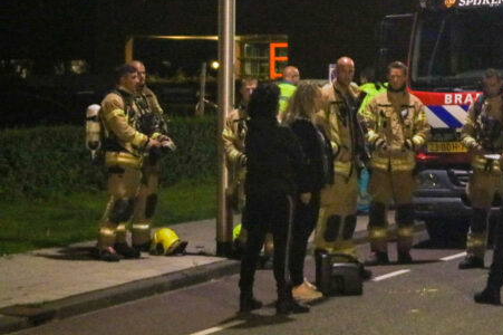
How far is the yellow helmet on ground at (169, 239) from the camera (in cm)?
1360.2
